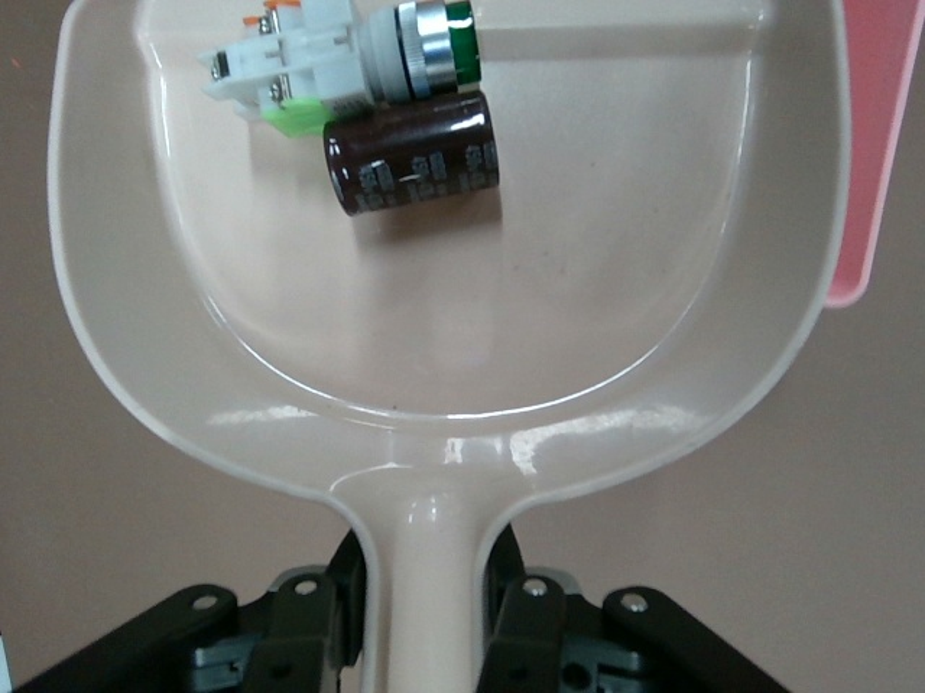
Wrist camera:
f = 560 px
Prompt: Work out how far the gripper fingertips are from the pan at x=477, y=348.
A: 0.191 m B: 0.077 m C: 0.121 m D: 0.049 m
Response: B: 0.077 m

Prompt: Which one's nearer to the gripper jaws — the block at x=291, y=74 or the cylinder at x=412, y=153?
A: the cylinder B: the block
Response: A: the cylinder

